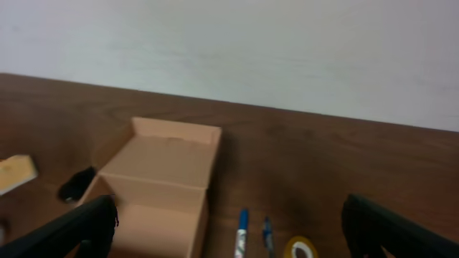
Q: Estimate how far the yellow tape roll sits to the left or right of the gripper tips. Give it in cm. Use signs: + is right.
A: +12.8
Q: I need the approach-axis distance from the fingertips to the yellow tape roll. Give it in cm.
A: 21.4
